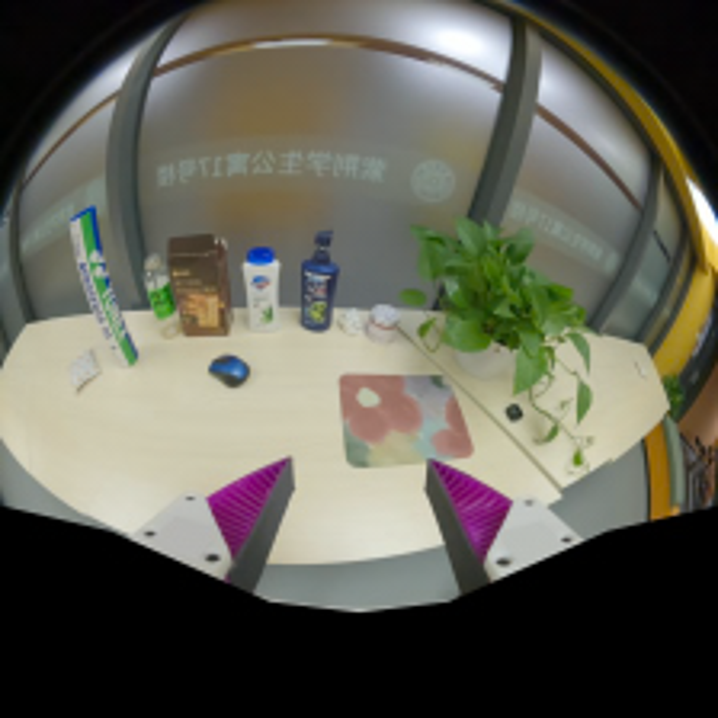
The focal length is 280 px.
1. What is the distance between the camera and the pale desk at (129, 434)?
about 390 mm
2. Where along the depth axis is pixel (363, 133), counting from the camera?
about 492 mm
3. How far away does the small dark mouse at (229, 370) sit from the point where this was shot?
about 506 mm
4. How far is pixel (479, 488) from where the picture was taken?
about 115 mm
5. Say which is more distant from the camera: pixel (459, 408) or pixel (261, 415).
pixel (459, 408)
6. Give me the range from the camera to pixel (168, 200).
about 508 mm
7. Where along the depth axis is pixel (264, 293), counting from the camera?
about 563 mm
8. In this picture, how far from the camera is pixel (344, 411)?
about 527 mm
